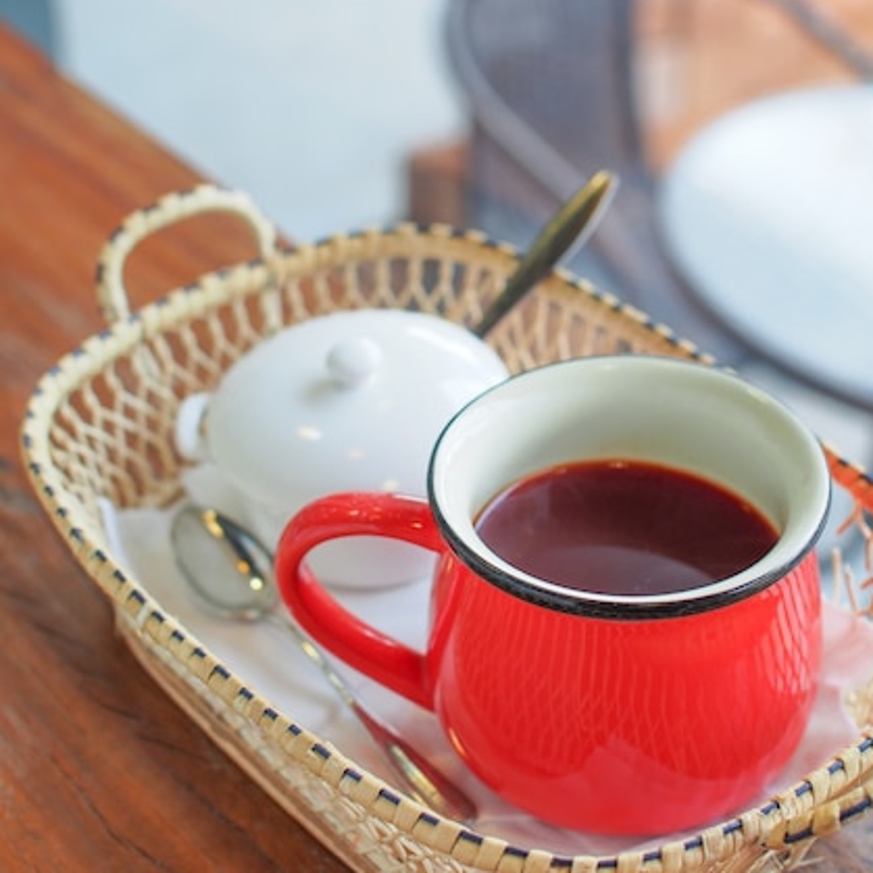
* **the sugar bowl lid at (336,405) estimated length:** 0.079 m
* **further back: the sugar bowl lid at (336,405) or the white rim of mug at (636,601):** The sugar bowl lid
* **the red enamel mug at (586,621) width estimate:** 0.118 m
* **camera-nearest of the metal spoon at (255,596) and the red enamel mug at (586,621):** The red enamel mug
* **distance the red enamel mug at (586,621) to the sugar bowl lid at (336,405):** 0.112 m
